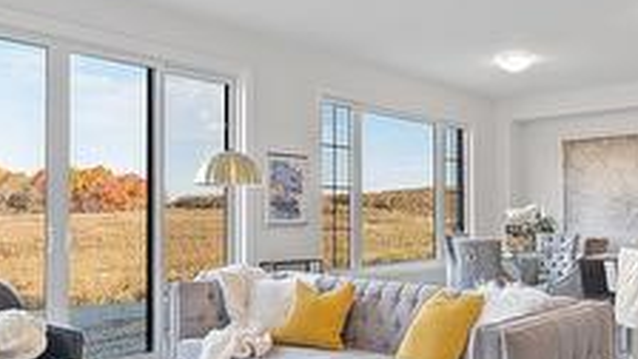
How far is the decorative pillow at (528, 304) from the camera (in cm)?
269.9
